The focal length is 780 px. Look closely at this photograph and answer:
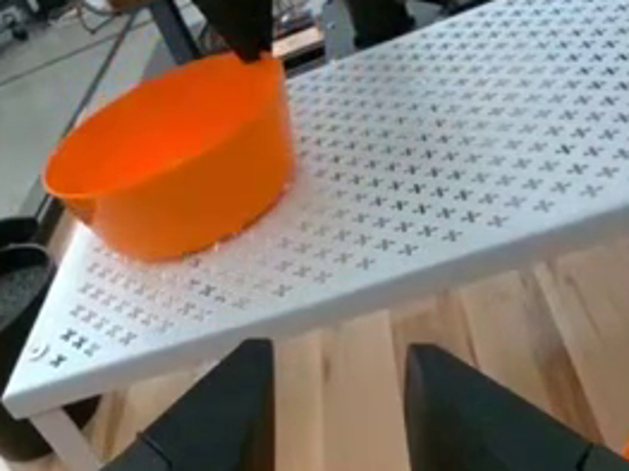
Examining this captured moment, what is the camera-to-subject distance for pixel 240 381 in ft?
0.292

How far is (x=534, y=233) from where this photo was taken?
10.16 inches

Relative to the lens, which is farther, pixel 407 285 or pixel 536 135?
pixel 536 135

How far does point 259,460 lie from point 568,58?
307 mm

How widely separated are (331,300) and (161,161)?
154mm

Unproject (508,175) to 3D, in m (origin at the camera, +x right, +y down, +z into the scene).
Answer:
(0.071, -0.022, 0.290)

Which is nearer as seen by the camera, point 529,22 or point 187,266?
point 187,266

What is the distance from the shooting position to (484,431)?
0.079 meters

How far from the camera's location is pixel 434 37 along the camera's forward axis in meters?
0.421

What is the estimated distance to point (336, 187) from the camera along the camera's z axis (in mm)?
331

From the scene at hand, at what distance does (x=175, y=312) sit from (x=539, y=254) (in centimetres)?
13.6

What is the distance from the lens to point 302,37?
869mm

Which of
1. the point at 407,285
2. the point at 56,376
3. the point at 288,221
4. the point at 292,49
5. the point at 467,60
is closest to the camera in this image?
the point at 407,285

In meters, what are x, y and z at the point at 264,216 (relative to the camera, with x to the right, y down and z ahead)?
(-0.022, -0.008, 0.334)

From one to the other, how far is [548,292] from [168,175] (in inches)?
9.24

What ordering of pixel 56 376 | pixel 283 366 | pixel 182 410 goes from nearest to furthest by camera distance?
pixel 182 410, pixel 56 376, pixel 283 366

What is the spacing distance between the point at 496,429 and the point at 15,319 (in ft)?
1.345

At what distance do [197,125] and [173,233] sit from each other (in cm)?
8.8

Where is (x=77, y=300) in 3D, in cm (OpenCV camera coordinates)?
(-10.4, 2.8, 33.5)

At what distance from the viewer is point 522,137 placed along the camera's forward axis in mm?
307

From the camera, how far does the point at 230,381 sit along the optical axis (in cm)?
8.9

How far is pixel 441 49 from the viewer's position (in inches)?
15.99

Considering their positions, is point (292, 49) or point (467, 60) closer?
point (467, 60)
